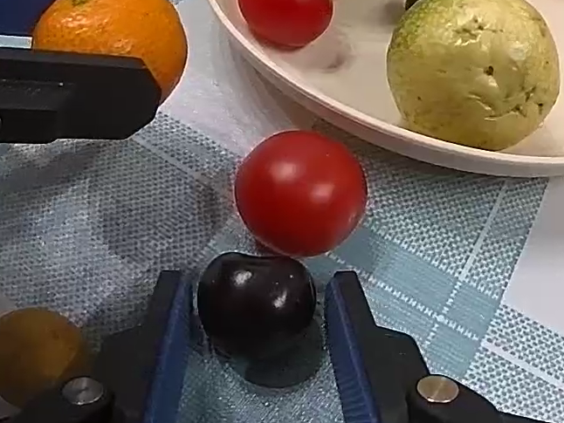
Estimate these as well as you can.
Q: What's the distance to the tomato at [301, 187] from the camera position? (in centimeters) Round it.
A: It's 12 cm away.
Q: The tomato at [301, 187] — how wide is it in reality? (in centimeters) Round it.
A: About 3 cm, judging by the image.
